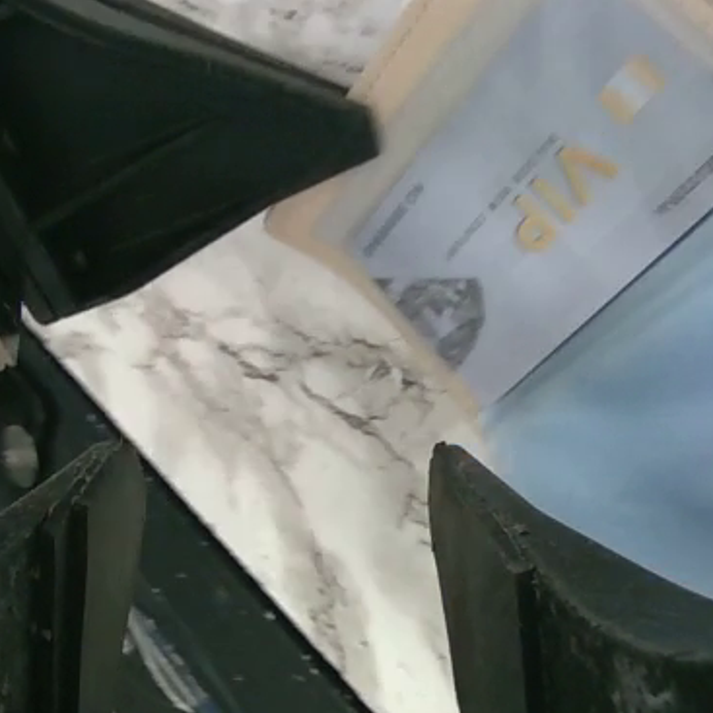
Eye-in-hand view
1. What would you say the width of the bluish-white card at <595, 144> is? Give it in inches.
2.2
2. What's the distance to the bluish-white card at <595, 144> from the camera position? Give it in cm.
17.8
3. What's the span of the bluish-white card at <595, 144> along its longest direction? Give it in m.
0.089
